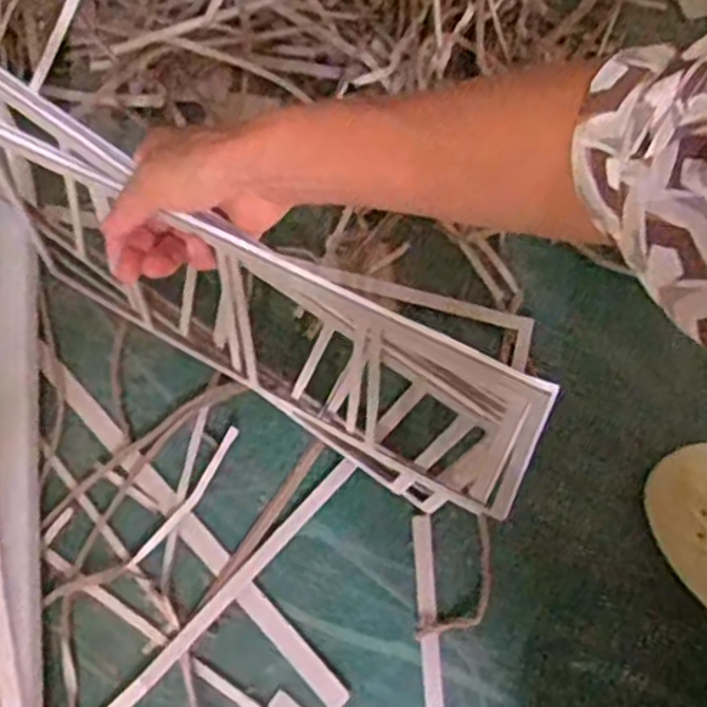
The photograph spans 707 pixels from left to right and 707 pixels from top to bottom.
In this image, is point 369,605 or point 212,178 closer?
point 212,178

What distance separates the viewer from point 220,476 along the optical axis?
608 mm

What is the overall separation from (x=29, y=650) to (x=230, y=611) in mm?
134

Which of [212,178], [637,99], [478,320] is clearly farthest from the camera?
[478,320]

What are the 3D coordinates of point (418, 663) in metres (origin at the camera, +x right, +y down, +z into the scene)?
(0.045, 0.214, 0.574)

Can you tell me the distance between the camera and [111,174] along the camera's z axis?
491 mm

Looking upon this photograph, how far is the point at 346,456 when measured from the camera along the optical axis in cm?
60.6

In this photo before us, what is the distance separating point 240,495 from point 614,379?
29.6cm

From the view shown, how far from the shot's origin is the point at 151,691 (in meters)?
0.565

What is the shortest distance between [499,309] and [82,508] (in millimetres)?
344

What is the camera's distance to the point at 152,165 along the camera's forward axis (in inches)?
17.80

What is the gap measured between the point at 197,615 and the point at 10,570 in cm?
13.0

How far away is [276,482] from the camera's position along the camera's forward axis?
0.610 meters

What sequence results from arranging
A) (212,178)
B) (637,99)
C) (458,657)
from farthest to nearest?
1. (458,657)
2. (212,178)
3. (637,99)

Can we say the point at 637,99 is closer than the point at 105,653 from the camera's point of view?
Yes

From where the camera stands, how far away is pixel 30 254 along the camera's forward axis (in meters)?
0.651

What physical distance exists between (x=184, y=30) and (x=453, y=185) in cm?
38.5

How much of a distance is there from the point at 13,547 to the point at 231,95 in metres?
0.387

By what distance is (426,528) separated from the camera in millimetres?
605

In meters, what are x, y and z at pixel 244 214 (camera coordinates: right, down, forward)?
(-0.058, -0.074, 0.445)

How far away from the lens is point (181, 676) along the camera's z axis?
56.9 centimetres

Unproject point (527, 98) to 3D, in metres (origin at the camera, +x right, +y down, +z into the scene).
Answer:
(0.069, -0.101, 0.333)

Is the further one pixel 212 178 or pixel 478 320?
pixel 478 320
